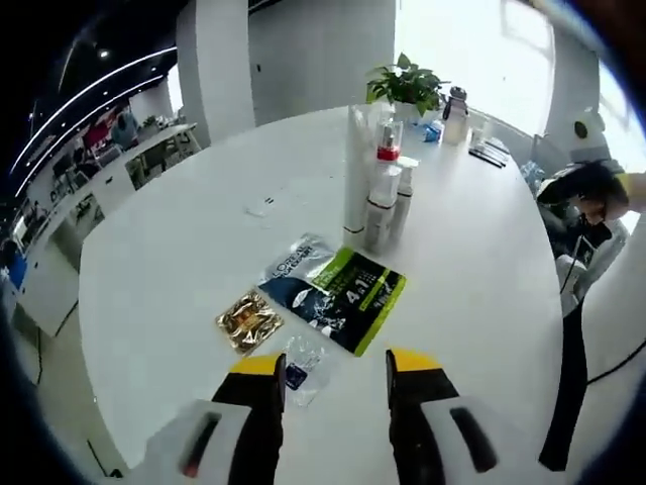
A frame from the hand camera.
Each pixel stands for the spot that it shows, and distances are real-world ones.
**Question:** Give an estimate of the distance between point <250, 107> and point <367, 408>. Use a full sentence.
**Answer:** The actual distance between point <250, 107> and point <367, 408> is close to 290.2 cm.

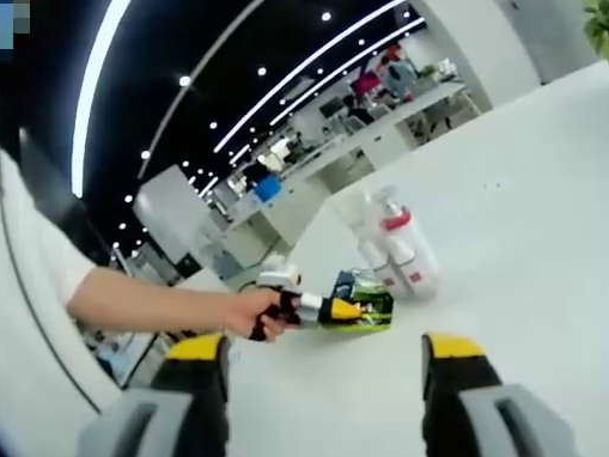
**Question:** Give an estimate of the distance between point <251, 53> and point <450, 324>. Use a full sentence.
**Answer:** The actual distance between point <251, 53> and point <450, 324> is close to 408.6 cm.

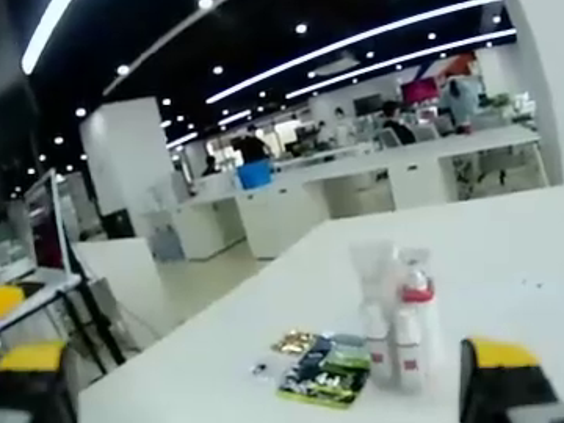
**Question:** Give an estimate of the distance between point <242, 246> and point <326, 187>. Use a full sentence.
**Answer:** The actual distance between point <242, 246> and point <326, 187> is close to 142.4 cm.

